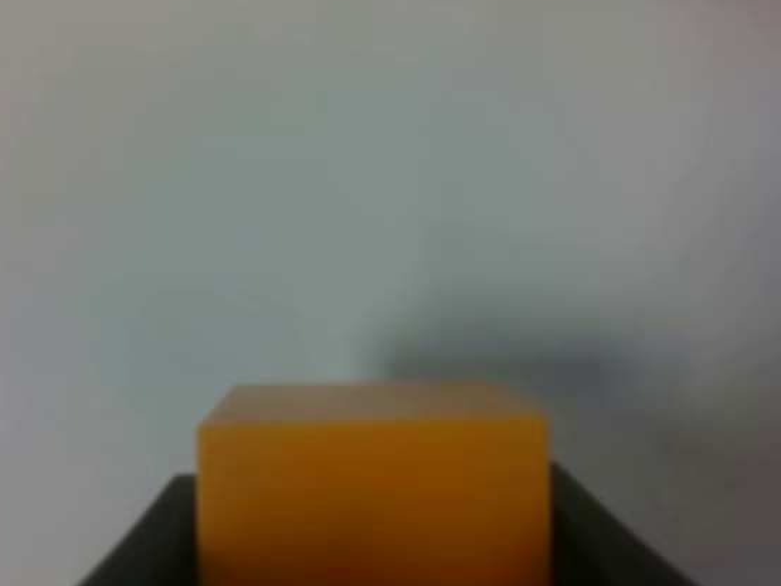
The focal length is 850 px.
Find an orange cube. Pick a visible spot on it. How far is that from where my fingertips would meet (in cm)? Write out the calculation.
Where the fingertips would meet: at (357, 519), depth ≈ 12.0 cm
Orange cube: at (366, 508), depth ≈ 10.0 cm
Forward = object depth - fingertip depth = 10.0 - 12.0 = -2.0 cm
Right of the fingertips ≈ 0.0 cm
Down from the fingertips ≈ -0.6 cm
Total distance = √(forward² + right² + down²) = √((-2.0)² + 0.0² + (-0.6)²) = 2.1 cm
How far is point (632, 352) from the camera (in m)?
0.157
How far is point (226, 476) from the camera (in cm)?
10.1
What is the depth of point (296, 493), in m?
0.100
